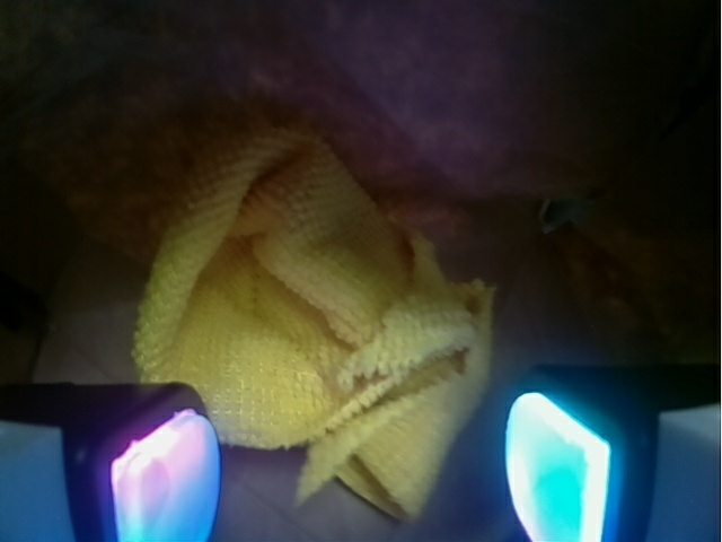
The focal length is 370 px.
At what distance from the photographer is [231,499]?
87 millimetres

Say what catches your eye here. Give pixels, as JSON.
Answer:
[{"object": "yellow cloth", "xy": [306, 351]}]

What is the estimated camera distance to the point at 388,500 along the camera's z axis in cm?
8.8

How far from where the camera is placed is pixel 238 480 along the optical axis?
3.50 inches

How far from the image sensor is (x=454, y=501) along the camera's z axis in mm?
90

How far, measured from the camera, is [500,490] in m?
0.09

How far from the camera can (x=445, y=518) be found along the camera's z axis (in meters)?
0.09
